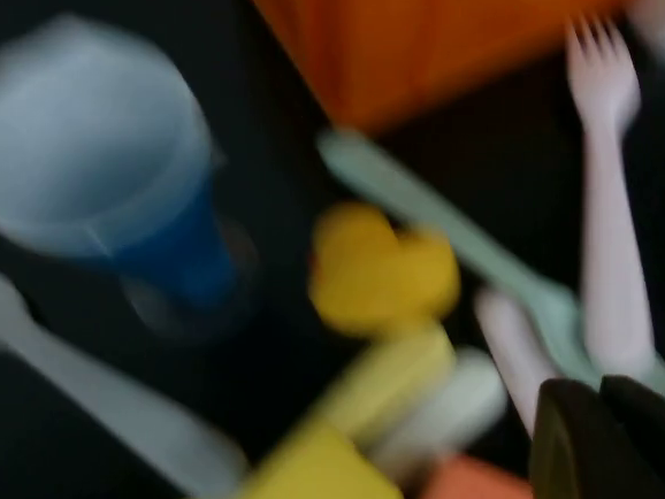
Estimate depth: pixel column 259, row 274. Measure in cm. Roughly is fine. 29 cm
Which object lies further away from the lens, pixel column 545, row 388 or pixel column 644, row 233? pixel column 644, row 233
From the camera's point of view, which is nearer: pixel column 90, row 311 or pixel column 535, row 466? pixel column 535, row 466
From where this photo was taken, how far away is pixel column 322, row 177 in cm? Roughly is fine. 30 cm
